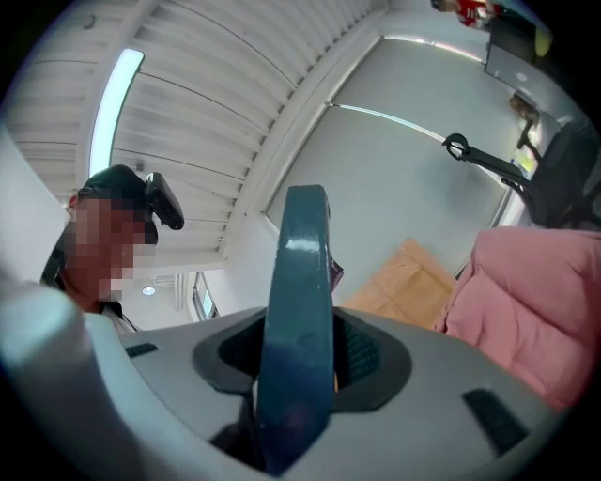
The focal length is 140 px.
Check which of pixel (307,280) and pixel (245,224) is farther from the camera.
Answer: pixel (245,224)
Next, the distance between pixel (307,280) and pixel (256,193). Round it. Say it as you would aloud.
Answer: one hundred twenty-two centimetres
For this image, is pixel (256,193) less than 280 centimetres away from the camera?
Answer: yes
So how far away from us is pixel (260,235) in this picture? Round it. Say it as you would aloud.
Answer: one hundred sixteen centimetres
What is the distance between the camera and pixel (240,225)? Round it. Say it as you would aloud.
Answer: one hundred twenty-four centimetres
